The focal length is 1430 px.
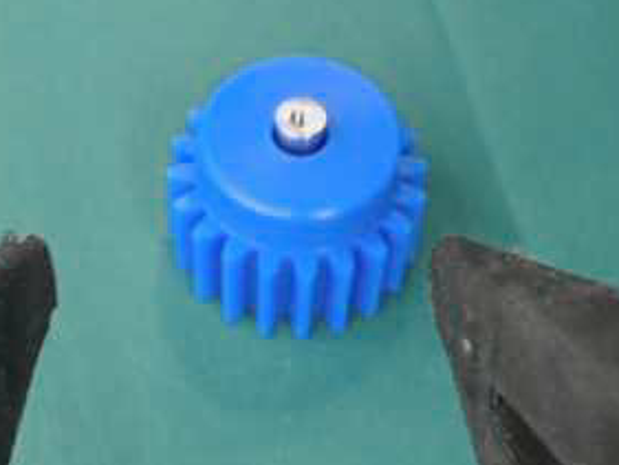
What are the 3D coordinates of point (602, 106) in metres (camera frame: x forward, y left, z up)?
(0.405, -0.082, 0.035)

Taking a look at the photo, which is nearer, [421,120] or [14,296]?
[14,296]

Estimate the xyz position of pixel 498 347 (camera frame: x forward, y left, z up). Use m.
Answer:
(0.130, -0.017, -0.010)

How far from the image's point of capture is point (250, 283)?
0.351 m

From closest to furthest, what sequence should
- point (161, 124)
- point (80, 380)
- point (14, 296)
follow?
point (14, 296)
point (80, 380)
point (161, 124)

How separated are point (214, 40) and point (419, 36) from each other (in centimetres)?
5.9

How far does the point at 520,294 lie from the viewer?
0.417 ft

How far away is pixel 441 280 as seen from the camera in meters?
0.154

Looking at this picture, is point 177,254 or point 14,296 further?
point 177,254

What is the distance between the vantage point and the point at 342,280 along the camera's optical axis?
0.341 meters

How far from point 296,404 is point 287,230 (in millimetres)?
46

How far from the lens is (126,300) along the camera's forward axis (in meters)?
0.363

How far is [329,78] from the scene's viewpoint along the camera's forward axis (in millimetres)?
352

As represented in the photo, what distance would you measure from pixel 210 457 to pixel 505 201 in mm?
108

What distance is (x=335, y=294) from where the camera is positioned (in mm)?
346

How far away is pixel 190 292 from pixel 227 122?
0.159ft

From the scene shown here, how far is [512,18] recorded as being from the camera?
421 millimetres

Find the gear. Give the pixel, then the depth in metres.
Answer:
[298,197], 0.330 metres
